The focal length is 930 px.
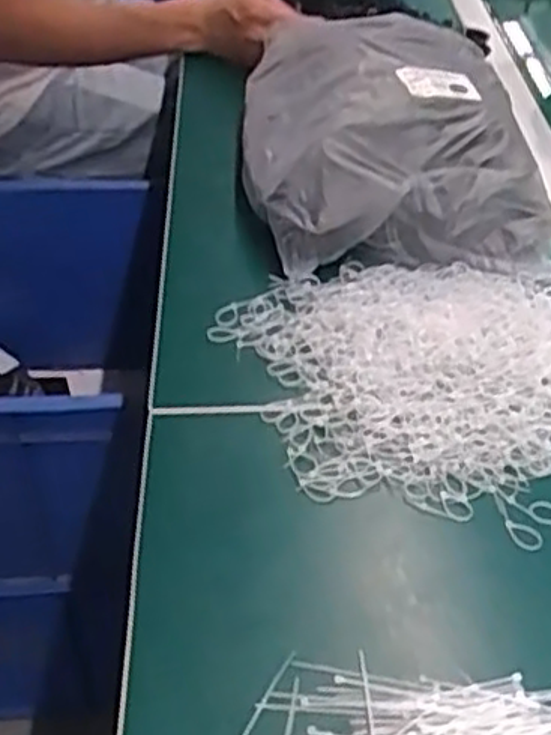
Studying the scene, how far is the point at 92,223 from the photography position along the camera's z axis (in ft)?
4.134

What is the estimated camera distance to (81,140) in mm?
1365

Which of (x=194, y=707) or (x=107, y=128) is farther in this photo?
(x=107, y=128)

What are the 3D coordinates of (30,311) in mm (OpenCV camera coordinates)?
(-337, -76, 1330)

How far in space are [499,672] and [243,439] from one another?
228mm

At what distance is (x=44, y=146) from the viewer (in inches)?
54.13

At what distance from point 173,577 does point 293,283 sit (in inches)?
11.56

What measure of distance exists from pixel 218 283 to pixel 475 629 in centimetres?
36.6

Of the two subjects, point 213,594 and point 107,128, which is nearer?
point 213,594

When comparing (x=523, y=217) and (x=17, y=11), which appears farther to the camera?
(x=17, y=11)

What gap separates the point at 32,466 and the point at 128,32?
0.499m

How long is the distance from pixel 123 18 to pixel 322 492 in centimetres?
69.9

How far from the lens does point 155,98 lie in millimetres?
1404

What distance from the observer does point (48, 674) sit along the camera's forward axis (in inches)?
44.09

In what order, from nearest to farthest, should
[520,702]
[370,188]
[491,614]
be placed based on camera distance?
[520,702] → [491,614] → [370,188]

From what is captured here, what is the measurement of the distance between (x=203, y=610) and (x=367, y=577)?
0.096 m

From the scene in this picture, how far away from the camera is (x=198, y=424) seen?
2.085ft

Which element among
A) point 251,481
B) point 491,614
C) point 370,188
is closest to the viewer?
point 491,614

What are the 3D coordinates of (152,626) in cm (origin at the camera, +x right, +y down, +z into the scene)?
(-6.6, 14.1, 50.6)

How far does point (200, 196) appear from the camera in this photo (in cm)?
88.1

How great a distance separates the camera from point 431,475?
0.588 meters

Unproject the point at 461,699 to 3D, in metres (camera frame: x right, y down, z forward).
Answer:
(0.096, 0.172, 0.466)

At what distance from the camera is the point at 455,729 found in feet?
1.475
